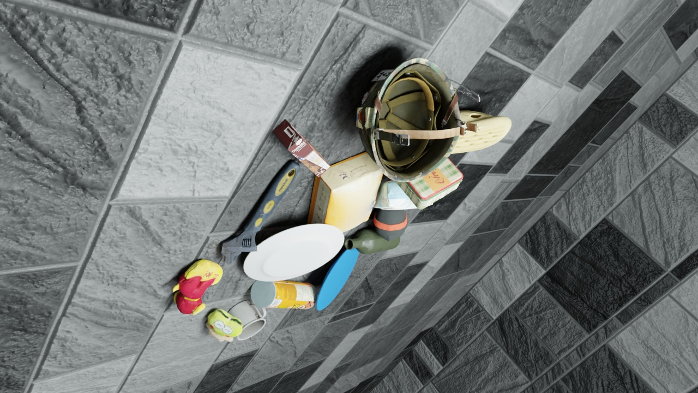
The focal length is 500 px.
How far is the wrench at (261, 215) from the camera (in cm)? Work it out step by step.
Edge pixels: (299, 167), (224, 264)
Physical size parallel to the image plane ≈ 24.9 cm
Apparent size = √((299 - 224)² + (264 - 167)²) = 123 px
Distance = focal length · physical size / apparent size = 500 · 24.9 / 123 = 101.2 cm
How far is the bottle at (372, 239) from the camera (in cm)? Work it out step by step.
Edge pixels: (344, 246), (400, 238)
Physical size parallel to the image plane ≈ 16.1 cm
Apparent size = √((400 - 344)² + (246 - 238)²) = 57 px
Distance = focal length · physical size / apparent size = 500 · 16.1 / 57 = 141.2 cm
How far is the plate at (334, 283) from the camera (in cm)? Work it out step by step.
Edge pixels: (354, 248), (316, 309)
Physical size parallel to the image plane ≈ 21.1 cm
Apparent size = √((354 - 316)² + (309 - 248)²) = 72 px
Distance = focal length · physical size / apparent size = 500 · 21.1 / 72 = 146.5 cm
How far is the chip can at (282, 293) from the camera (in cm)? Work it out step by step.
Edge pixels: (249, 294), (315, 295)
Physical size parallel to the image plane ≈ 17.5 cm
Apparent size = √((315 - 249)² + (295 - 294)²) = 66 px
Distance = focal length · physical size / apparent size = 500 · 17.5 / 66 = 132.6 cm
